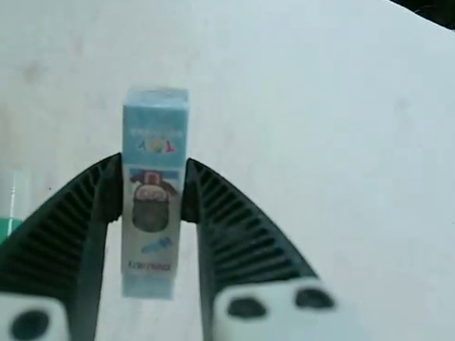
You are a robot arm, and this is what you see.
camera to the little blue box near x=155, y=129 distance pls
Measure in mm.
Maybe 123 mm.
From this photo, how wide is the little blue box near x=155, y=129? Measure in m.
Roughly 0.018 m.
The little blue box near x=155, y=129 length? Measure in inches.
2.7 in, roughly.
